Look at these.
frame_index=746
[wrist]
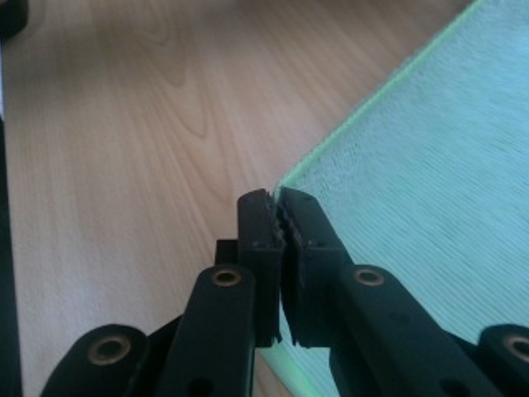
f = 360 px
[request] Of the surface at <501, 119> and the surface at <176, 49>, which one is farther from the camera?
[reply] The surface at <176, 49>.
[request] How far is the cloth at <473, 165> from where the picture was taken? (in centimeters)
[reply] It's about 17.2 centimeters away.
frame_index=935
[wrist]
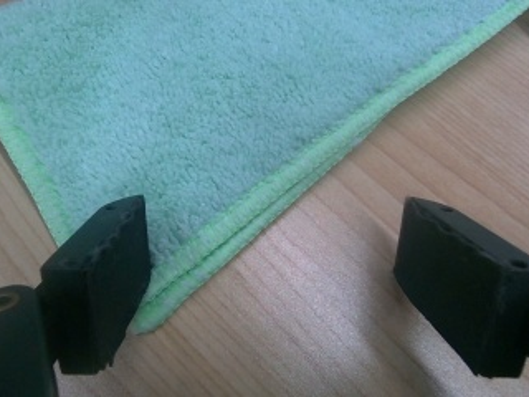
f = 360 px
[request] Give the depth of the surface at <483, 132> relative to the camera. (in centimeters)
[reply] Roughly 13.0 centimeters from the viewpoint.
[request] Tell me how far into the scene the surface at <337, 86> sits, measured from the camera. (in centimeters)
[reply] The surface at <337, 86> sits about 12.4 centimeters away.
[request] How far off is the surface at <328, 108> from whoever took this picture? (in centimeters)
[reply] I'd estimate 12.0 centimeters.
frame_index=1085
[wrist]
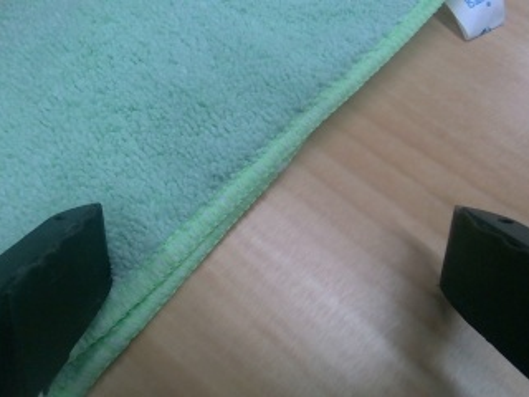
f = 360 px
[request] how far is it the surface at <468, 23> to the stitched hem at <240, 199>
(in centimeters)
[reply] ~12.2 centimeters
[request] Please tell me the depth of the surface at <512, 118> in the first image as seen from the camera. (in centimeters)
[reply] Approximately 18.3 centimeters.
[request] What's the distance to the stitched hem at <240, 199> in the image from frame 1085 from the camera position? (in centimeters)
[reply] About 9.3 centimeters.
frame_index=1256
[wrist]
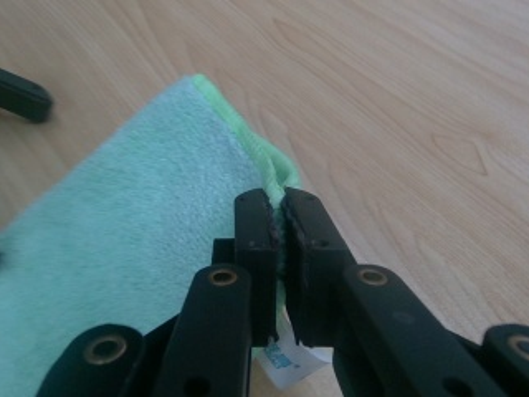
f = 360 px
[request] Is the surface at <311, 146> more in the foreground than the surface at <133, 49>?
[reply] yes
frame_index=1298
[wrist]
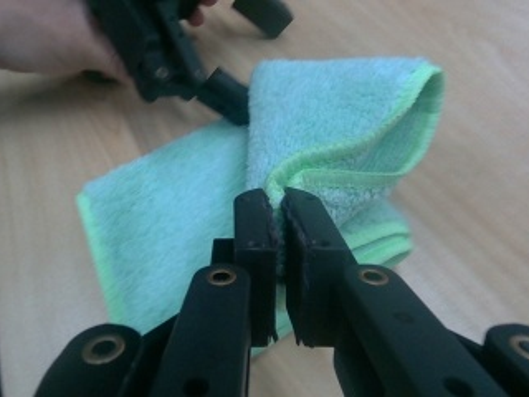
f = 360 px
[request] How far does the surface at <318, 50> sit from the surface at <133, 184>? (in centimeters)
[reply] Best guess: 16.0 centimeters.
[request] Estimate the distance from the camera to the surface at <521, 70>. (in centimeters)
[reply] The depth is 22.4 centimeters.
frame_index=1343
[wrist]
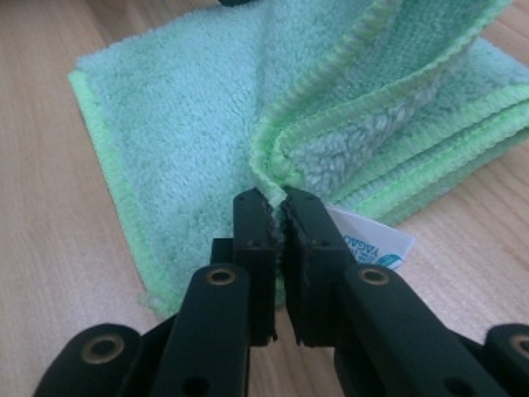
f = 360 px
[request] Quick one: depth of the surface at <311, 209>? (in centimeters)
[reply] Maybe 8.5 centimeters.
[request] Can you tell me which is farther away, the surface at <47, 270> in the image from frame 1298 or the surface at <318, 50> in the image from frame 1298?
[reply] I think the surface at <318, 50> in the image from frame 1298.
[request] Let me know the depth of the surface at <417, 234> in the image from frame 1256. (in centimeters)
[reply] It's about 16.8 centimeters away.
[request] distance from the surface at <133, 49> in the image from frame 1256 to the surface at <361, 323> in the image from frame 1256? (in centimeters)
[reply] It comes to 23.2 centimeters.
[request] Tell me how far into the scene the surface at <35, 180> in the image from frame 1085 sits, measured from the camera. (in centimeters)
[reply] Its depth is about 9.1 centimeters.
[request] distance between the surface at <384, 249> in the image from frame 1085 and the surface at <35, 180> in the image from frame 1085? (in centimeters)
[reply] Around 9.8 centimeters.
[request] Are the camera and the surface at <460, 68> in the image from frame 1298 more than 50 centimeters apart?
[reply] no
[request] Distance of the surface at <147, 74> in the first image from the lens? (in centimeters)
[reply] About 20.3 centimeters from the camera.
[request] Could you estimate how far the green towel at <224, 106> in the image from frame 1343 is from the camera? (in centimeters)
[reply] Around 12.1 centimeters.
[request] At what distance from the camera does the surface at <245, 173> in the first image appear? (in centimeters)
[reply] 17.0 centimeters.
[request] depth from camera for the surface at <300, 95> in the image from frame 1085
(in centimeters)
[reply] Looks like 10.4 centimeters.
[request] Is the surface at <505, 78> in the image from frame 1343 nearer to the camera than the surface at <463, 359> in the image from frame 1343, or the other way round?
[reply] The surface at <463, 359> in the image from frame 1343 is nearer.
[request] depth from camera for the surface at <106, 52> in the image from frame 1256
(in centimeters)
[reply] It's 23.1 centimeters away.
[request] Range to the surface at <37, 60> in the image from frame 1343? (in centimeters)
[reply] I'd say 17.9 centimeters.
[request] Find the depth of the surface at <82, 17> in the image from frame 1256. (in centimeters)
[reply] About 24.9 centimeters from the camera.
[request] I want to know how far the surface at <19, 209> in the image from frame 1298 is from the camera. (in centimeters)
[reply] 21.6 centimeters, roughly.
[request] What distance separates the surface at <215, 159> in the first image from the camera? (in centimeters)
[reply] Roughly 17.4 centimeters.
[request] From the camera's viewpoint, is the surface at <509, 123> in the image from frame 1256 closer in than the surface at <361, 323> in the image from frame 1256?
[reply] no
